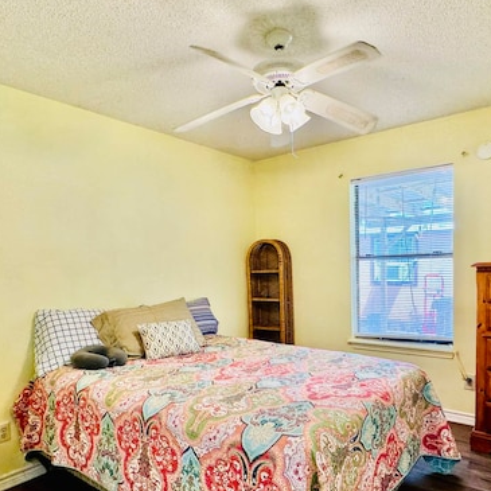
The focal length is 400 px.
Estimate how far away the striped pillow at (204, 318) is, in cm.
337.3
